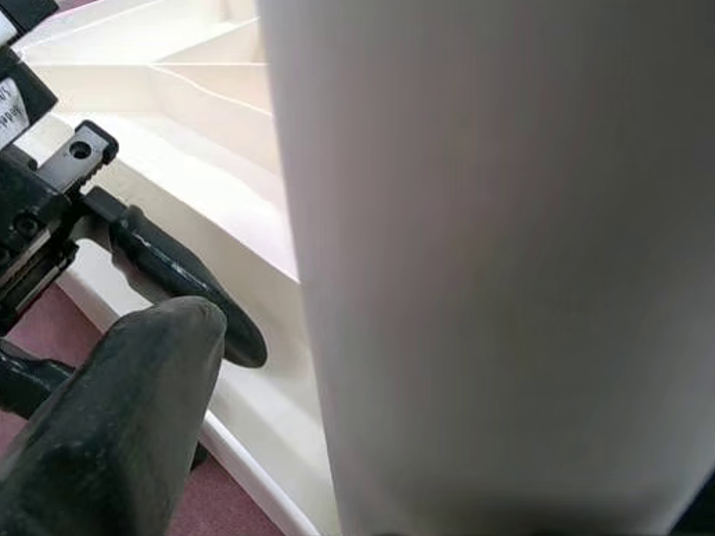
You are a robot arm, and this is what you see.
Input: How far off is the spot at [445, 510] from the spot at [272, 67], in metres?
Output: approx 0.063 m
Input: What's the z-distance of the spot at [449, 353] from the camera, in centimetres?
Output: That's 6.1 cm.
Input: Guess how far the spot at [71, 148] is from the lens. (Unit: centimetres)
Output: I'd estimate 17.6 cm.
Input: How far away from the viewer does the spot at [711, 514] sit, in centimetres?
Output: About 6.9 cm.
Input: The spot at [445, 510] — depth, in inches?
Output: I'd estimate 3.1 in.
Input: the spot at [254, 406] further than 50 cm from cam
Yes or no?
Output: No.
